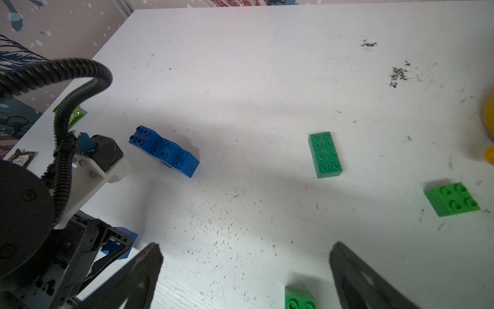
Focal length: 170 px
- the blue lego assembly seen at column 165, row 151 distance from lens: 267 millimetres
- lateral correction for the blue lego assembly seen at column 165, row 151: left
